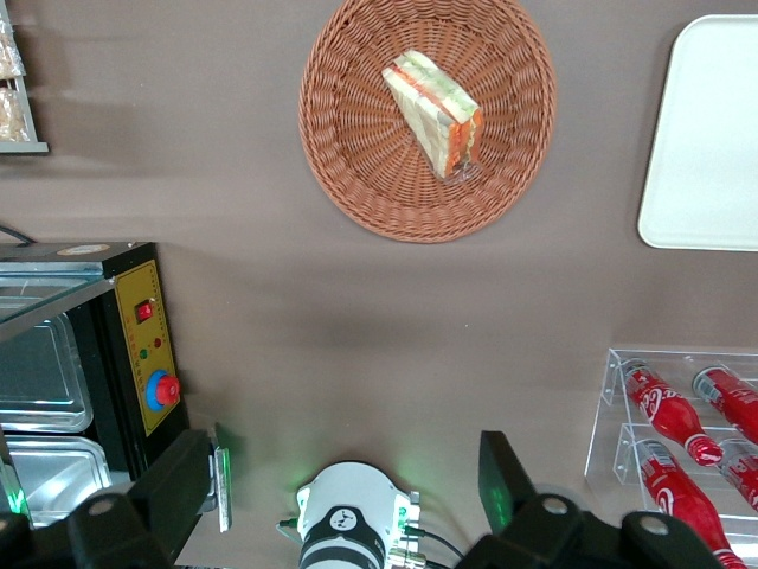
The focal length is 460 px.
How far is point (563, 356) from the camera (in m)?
0.660
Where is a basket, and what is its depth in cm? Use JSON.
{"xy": [357, 177], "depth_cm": 59.2}
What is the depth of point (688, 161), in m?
0.563
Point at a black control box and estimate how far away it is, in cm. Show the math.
Position in the image: (137, 344)
Edges: (74, 243), (117, 470)
Apparent size = √((117 - 74)² + (470 - 243)²) = 231 px
Physical size ≈ 31.6 cm
Depth = focal length × physical size / apparent size = 460 × 31.6 / 231 = 62.9 cm
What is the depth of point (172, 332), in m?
0.698
